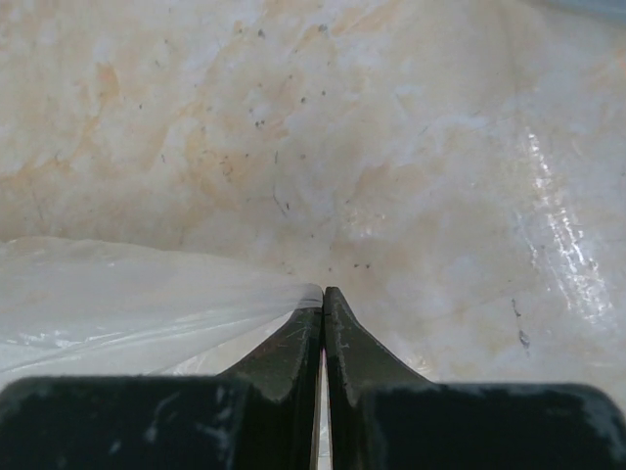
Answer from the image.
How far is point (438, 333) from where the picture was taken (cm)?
18.9cm

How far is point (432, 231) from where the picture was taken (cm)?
18.5cm

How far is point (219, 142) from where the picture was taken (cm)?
21.1cm

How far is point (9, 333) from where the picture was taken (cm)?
26.0cm

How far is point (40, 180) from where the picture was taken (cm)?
24.5cm

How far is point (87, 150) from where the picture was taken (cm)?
23.4cm

